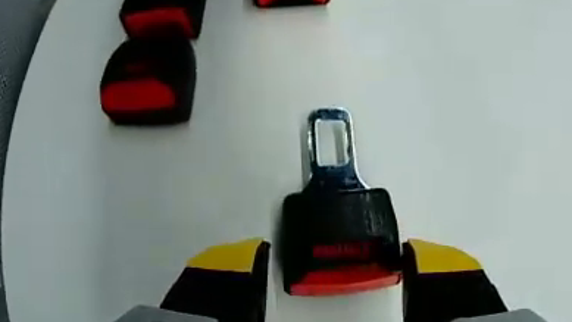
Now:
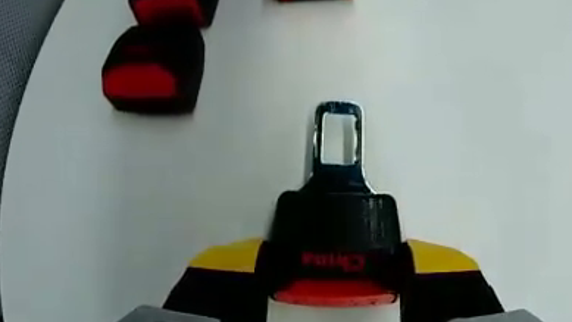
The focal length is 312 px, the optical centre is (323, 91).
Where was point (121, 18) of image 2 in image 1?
[109, 31]
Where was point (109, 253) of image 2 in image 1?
[118, 261]
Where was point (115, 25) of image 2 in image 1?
[104, 39]
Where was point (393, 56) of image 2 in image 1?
[369, 58]
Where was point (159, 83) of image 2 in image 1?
[158, 95]
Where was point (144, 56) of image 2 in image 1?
[142, 71]
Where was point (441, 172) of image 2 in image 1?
[420, 162]
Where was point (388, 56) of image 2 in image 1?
[365, 59]
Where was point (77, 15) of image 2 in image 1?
[63, 31]
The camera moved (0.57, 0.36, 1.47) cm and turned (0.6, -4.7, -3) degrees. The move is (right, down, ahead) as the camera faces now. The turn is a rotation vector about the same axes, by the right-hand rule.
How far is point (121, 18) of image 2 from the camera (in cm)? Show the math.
Same point in image 1: (109, 31)
Lens distortion: too large to triangulate
Estimated depth ≈ 19.1 cm
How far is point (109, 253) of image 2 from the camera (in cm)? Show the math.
Same point in image 1: (118, 261)
Lens distortion: too large to triangulate
Estimated depth ≈ 12.0 cm
